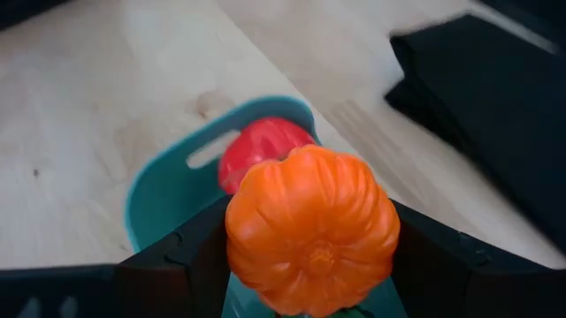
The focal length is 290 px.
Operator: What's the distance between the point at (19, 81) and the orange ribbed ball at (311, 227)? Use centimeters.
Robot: Around 32.3 cm.
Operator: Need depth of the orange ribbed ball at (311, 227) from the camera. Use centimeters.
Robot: Around 7.0 cm.
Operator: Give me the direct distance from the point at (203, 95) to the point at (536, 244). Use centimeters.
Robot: Around 24.5 cm.
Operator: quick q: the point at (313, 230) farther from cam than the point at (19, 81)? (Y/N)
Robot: N.
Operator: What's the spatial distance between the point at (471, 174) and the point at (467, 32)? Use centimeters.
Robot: Around 11.2 cm.
